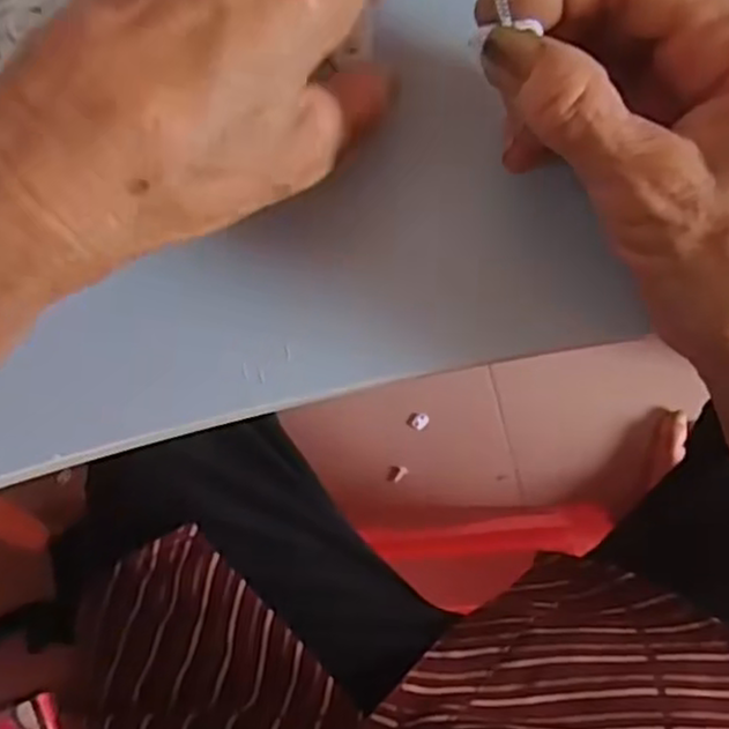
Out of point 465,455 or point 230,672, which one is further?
point 465,455

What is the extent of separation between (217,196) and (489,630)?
0.983ft

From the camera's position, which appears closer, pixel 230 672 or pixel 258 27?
pixel 258 27

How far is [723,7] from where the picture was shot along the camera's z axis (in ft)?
0.656

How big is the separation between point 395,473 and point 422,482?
0.034 metres

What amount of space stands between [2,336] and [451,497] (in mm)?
807

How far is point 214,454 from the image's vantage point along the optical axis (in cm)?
51.3

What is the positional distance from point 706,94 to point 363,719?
30.2 centimetres

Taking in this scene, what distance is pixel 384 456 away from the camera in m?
0.962

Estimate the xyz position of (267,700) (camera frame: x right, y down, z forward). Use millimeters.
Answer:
(-47, 164, 398)

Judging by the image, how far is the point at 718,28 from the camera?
0.656 ft

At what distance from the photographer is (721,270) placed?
19.8cm

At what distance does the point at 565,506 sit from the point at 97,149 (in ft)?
2.748

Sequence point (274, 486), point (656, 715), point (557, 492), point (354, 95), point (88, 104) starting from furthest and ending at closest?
1. point (557, 492)
2. point (274, 486)
3. point (656, 715)
4. point (354, 95)
5. point (88, 104)

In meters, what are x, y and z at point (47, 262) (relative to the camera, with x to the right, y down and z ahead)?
(-0.071, -0.023, 0.191)

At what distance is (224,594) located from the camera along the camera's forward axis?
0.436m

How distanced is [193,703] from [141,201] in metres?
0.298

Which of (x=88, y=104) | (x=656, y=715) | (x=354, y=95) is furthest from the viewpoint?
(x=656, y=715)

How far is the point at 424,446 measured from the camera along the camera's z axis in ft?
3.168

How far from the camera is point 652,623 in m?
0.423

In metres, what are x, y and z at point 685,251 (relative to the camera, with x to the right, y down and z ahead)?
(0.078, -0.027, 0.200)

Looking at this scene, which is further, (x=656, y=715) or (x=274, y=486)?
(x=274, y=486)

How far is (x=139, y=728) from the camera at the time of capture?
0.398 meters
